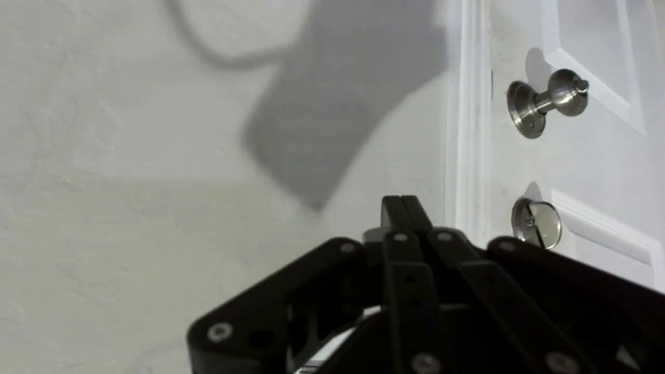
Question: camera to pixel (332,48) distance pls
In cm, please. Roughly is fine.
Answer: 30 centimeters

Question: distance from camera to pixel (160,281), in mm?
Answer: 201 millimeters

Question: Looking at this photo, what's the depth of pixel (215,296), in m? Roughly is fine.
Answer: 0.21 meters

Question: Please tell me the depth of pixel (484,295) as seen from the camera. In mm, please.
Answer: 92 millimeters

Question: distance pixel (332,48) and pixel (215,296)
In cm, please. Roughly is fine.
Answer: 20 centimeters

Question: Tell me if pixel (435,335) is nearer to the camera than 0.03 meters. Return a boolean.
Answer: False

